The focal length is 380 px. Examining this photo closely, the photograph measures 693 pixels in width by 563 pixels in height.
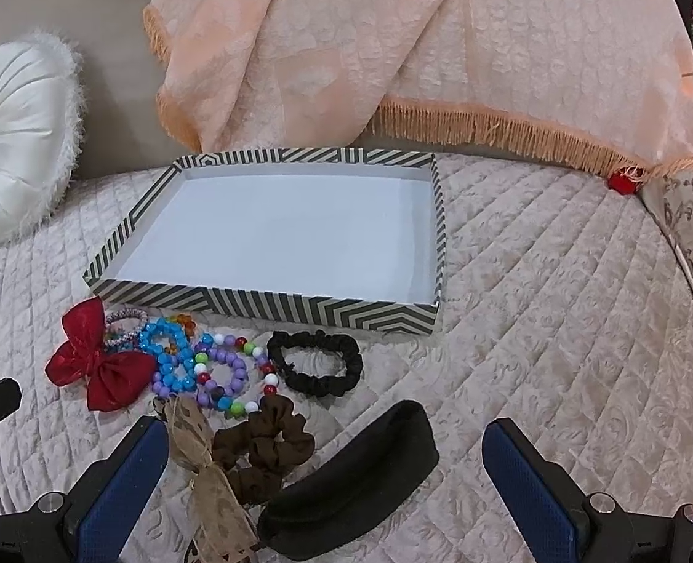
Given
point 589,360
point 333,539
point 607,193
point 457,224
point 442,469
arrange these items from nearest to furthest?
point 333,539
point 442,469
point 589,360
point 457,224
point 607,193

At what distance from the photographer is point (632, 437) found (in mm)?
205

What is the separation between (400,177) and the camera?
0.432 m

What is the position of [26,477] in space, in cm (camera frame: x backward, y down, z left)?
(-19.7, 15.6, 26.3)

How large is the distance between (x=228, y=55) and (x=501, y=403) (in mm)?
482

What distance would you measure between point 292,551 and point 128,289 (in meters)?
0.260

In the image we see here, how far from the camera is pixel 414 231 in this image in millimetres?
367

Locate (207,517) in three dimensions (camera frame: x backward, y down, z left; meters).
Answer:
(-0.162, 0.124, 0.072)

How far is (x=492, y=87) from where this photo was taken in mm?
404

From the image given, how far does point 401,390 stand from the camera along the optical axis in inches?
9.94

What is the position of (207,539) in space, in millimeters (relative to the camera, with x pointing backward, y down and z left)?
(-154, 133, 70)

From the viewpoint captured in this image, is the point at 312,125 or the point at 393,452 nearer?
the point at 393,452

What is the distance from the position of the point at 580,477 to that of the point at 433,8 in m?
0.475

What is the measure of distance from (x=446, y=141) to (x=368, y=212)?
6.54 inches

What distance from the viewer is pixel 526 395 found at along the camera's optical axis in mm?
241

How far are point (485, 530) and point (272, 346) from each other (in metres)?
0.191

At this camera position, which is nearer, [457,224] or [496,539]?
[496,539]

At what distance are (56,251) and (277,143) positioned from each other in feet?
1.119

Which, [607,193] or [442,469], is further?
[607,193]

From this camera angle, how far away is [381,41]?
14.93 inches

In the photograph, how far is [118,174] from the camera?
0.580 metres

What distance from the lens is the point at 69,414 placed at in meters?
0.240

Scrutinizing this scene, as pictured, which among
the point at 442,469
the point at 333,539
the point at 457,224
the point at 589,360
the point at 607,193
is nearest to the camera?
the point at 333,539
